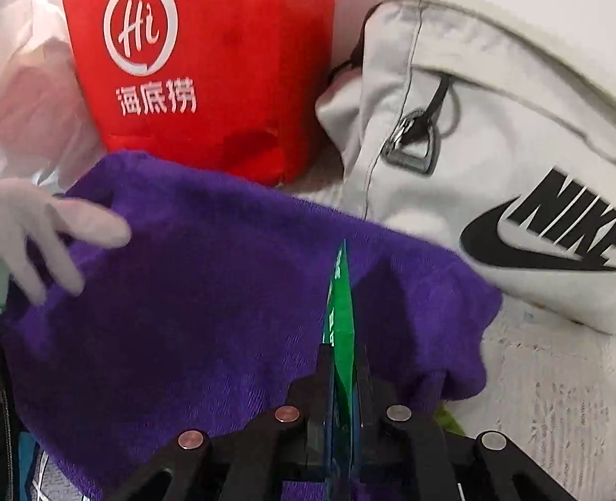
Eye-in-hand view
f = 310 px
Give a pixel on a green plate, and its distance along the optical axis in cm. I'd need a view that shows the green plate, and this one doesn't.
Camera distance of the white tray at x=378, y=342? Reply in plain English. I'd need a view that shows the white tray, and this one doesn't.
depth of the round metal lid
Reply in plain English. I can't find the round metal lid in this picture.
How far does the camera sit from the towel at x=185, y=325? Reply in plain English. The depth is 17.6 cm.
